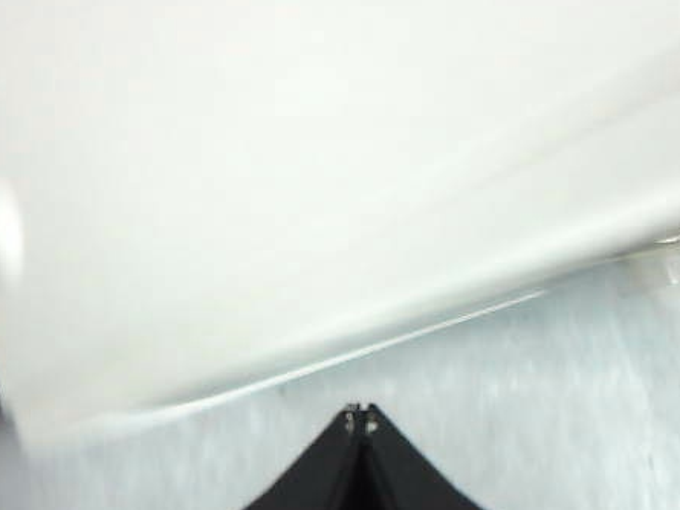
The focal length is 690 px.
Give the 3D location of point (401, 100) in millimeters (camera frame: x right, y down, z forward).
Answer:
(17, -43, 195)

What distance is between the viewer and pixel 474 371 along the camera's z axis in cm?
37.4

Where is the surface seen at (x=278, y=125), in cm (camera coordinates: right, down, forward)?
(-1.7, -3.6, 19.8)

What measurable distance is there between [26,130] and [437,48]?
0.12 metres

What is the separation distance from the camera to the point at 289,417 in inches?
10.72

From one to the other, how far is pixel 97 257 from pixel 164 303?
2.3cm

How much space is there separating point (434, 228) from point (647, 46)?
7.7 centimetres

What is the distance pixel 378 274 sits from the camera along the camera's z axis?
18.5cm

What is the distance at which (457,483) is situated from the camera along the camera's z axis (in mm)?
330

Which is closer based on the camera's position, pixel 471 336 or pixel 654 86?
pixel 654 86

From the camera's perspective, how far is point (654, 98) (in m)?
0.19

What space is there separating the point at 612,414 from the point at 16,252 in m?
0.41

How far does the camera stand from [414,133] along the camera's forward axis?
0.19 m

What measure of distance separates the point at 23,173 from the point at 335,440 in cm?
13.5

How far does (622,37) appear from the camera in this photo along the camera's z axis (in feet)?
0.63

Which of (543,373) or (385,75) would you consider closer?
(385,75)

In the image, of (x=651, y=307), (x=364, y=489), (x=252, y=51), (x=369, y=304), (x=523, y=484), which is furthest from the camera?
(x=651, y=307)

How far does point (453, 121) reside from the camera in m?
0.19

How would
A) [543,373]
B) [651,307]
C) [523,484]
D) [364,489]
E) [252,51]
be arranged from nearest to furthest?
[364,489] < [252,51] < [523,484] < [543,373] < [651,307]

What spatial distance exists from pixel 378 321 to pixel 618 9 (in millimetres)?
109

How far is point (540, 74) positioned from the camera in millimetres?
192

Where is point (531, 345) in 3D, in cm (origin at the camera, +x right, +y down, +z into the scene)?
(12.0, 5.7, 42.9)
